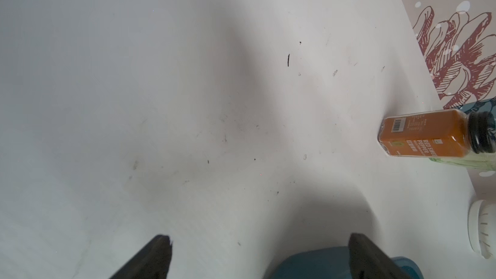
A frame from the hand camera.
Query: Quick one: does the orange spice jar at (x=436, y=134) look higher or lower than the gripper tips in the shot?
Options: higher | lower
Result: higher
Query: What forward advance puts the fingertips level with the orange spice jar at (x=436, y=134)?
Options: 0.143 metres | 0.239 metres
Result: 0.143 metres
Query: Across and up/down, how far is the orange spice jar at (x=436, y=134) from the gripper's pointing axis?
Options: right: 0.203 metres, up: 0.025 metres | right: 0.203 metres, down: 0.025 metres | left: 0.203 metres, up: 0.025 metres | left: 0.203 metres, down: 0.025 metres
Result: right: 0.203 metres, down: 0.025 metres
